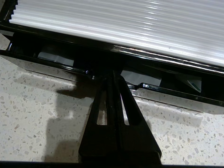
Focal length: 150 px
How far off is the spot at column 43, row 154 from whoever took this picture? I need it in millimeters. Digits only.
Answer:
159
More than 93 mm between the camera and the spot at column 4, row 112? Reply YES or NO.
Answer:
YES.
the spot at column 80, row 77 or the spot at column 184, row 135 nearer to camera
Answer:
spot at column 80, row 77
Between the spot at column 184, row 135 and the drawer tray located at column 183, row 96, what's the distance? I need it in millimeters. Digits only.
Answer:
72
